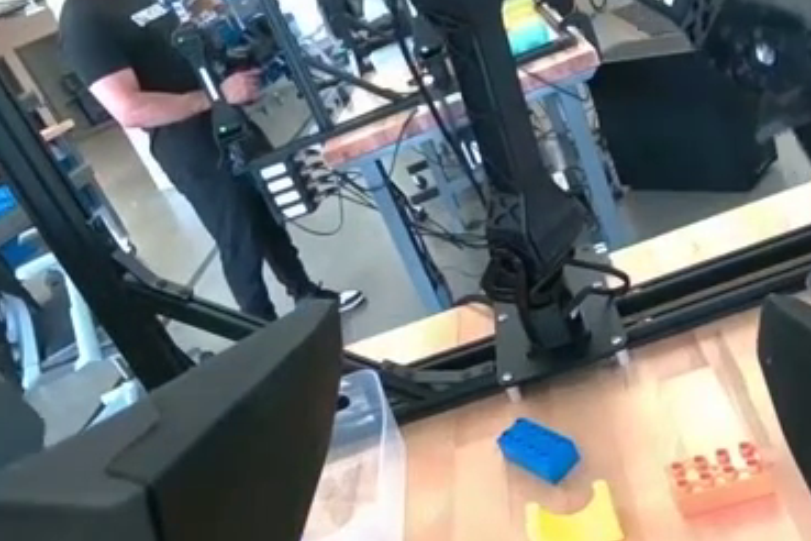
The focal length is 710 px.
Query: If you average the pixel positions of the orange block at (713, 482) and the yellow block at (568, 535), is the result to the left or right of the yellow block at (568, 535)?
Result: right
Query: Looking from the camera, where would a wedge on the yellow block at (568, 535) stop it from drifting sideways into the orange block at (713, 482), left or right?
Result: right
